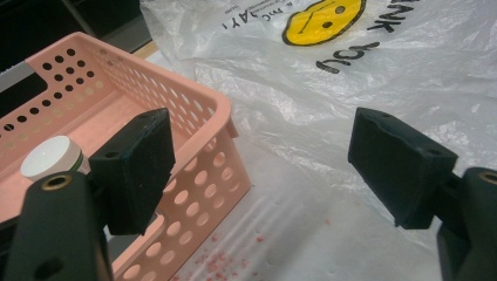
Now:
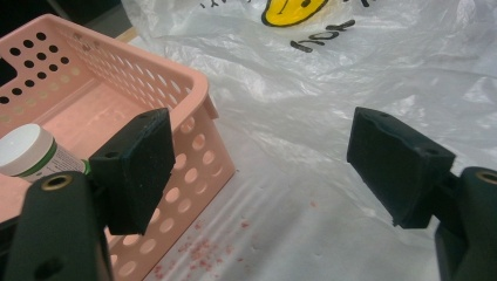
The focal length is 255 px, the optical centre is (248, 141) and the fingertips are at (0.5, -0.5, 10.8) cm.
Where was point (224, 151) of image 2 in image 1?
[241, 167]
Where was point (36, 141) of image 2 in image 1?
[66, 152]
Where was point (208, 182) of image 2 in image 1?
[225, 196]
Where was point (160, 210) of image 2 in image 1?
[180, 222]
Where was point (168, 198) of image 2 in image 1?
[188, 211]
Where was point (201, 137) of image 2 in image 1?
[221, 155]
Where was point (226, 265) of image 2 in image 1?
[242, 278]
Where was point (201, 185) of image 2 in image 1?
[219, 200]
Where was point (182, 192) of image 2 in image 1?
[201, 206]
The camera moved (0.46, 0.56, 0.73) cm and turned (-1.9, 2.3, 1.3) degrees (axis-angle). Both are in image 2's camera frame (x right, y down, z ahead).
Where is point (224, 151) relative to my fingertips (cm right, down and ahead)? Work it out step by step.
In image 1: (241, 167)
Lens distortion: small
Without the rotation = (241, 167) rotated by (1.9, -2.3, -1.3) degrees = (231, 159)
Parallax in y = 159 - 151 = 8 px, too small to triangulate
Estimated depth: about 16.6 cm
Right of the camera = (x - centre x) * depth / focal length = (224 - 248) * 16.6 / 255 = -1.6 cm
Down from the camera = (y - centre y) * depth / focal length = (151 - 141) * 16.6 / 255 = 0.7 cm
Offset = (right, down, depth) - fingertips = (-1.6, 0.7, 16.6) - (0.5, -0.5, 10.8) = (-2.1, 1.2, 5.8) cm
Would the fingertips close on that exact spot? no
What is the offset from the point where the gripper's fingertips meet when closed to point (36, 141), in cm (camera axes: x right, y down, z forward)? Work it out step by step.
In image 1: (66, 152)
Lens distortion: small
Without the rotation = (66, 152) rotated by (1.9, -2.3, -1.3) degrees = (51, 148)
Parallax in x = 51 - 36 = 15 px
Pixels from centre = 51 - 248 = -197 px
Depth = (focal length * move right - pixels from centre * move ahead) / parallax = (255 * 0.46 - (-197) * 0.73) / 15 = (117.3 - (-143.81)) / 15 = 261.11 / 15 = 17.4 cm
Right of the camera: about -14.7 cm
Down from the camera: about 0.0 cm
Offset = (right, down, depth) - fingertips = (-14.7, 0.0, 17.4) - (0.5, -0.5, 10.8) = (-15.2, 0.5, 6.6) cm
Would the fingertips close on that exact spot? no
